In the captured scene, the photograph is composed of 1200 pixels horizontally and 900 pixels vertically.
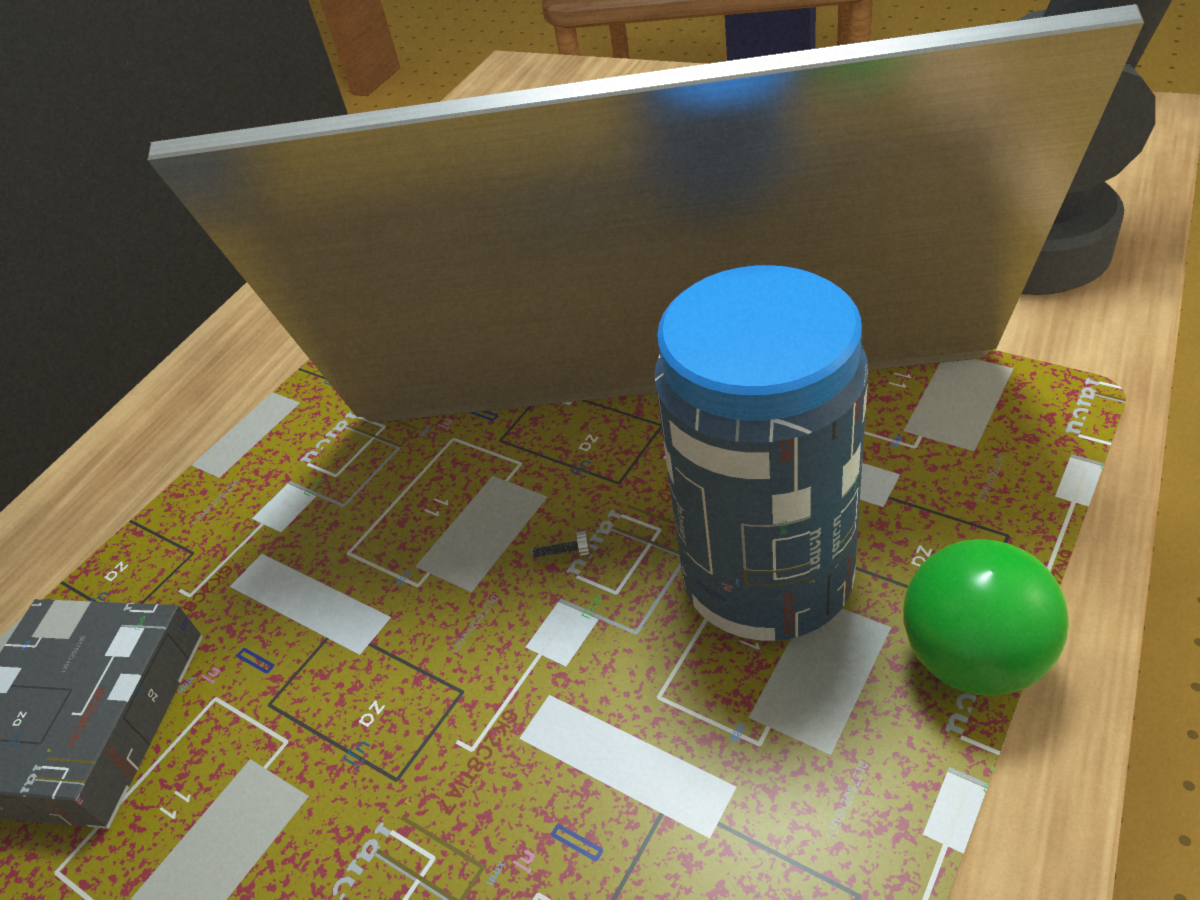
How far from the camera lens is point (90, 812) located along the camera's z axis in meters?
0.375

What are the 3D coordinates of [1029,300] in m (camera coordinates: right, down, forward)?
(0.230, -0.080, 0.527)

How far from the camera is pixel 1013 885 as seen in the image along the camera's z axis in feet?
1.069

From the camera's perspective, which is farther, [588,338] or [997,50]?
[588,338]

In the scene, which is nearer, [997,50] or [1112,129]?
[997,50]

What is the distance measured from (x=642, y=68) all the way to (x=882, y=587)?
529mm

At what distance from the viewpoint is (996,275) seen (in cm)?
43.0

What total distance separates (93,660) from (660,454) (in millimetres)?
266

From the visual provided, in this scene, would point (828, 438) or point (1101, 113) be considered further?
point (1101, 113)

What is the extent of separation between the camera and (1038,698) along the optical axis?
37.0 cm

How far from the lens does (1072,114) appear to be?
34.2cm

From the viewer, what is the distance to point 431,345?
0.461 m

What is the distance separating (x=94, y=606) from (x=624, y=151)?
301 millimetres

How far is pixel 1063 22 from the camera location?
31.0cm

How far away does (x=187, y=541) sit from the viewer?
0.489 m

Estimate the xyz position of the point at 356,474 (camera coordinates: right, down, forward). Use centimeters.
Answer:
(-12.5, 1.3, 50.5)

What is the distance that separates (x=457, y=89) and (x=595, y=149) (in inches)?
20.21
